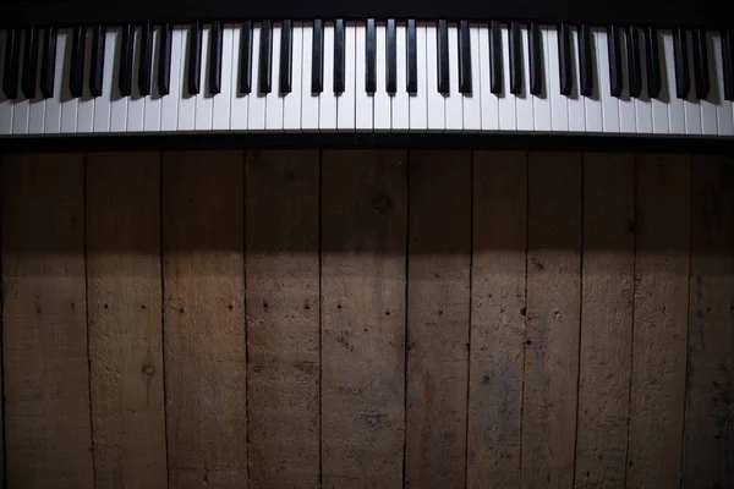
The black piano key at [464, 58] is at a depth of 62.0 cm.
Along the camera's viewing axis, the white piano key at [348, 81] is 62.0 cm out.
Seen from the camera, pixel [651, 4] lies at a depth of 63.9 cm.
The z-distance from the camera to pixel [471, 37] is 62.7 cm.
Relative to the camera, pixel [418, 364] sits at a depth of 71.5 cm.
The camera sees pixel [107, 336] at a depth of 72.0 cm.
